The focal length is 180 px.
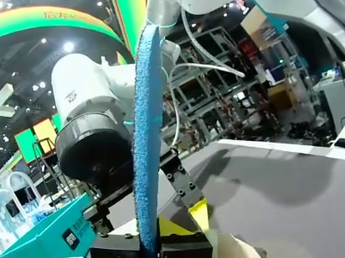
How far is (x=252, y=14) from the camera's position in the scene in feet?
14.420

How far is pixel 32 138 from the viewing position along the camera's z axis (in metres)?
5.285

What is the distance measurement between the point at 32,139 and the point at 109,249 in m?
7.441

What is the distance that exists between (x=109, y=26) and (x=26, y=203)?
6.476m

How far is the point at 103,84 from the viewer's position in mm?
258

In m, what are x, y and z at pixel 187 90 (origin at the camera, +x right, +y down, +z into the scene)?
(0.209, -0.547, 2.472)

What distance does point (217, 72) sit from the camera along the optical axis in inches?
95.87

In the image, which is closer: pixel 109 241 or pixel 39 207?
pixel 109 241

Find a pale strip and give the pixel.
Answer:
[316,148]

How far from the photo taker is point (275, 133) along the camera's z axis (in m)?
2.475

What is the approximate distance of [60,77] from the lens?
9.87 inches

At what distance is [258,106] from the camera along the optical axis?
8.458ft

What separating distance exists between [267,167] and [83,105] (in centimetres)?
39.0

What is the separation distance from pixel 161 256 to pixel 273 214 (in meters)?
0.229

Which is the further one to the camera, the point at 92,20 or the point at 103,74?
the point at 92,20

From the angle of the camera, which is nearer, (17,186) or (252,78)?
(252,78)

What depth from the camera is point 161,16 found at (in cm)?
39.4

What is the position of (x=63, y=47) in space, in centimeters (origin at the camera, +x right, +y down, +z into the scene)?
(-320.1, -263.7, 423.4)
